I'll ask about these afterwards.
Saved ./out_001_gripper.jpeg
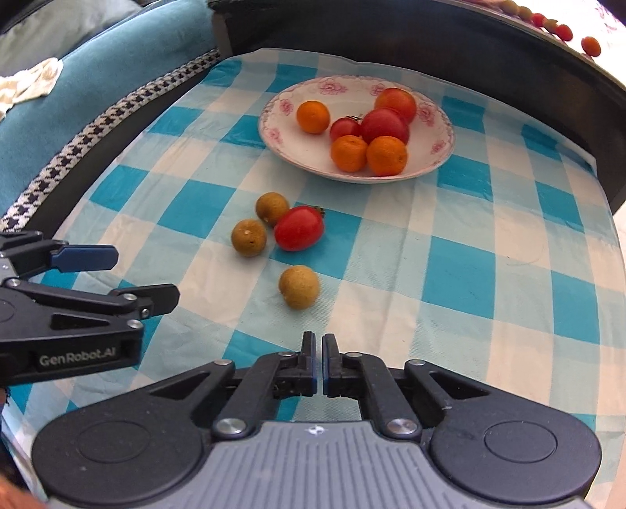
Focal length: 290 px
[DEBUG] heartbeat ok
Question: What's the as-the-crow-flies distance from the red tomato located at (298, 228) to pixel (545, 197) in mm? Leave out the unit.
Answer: 255

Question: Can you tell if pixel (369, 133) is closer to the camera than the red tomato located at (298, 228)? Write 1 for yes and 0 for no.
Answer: 0

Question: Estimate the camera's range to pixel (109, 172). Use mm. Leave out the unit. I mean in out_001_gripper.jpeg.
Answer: 261

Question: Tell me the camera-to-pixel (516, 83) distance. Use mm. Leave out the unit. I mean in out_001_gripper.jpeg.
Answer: 230

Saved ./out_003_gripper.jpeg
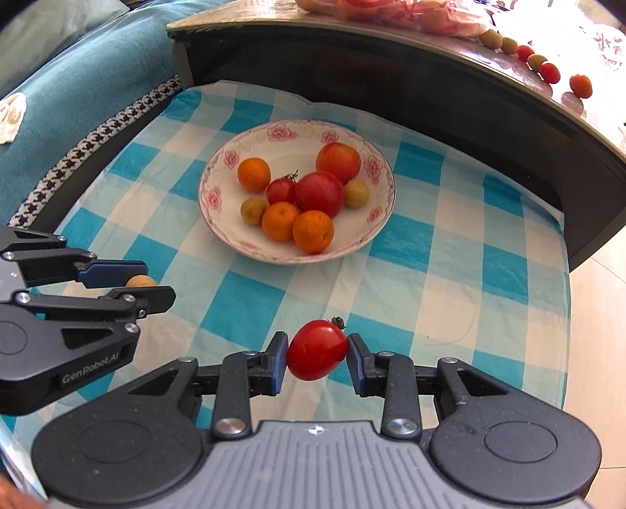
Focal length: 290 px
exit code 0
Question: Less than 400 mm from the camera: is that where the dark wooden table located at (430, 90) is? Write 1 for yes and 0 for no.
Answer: 1

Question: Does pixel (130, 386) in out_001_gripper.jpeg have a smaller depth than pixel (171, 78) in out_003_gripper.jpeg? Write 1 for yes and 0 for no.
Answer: 1

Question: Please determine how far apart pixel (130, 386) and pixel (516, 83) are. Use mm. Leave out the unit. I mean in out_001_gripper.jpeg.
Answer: 485

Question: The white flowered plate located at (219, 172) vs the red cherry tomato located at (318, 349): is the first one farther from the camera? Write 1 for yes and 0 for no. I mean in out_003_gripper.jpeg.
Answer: 1

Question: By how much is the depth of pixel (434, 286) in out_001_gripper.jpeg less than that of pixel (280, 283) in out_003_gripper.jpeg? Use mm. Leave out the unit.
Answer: 56

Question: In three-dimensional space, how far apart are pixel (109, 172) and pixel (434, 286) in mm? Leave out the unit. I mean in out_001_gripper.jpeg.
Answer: 353

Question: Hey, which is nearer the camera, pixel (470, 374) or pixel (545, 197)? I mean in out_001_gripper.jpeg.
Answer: pixel (470, 374)

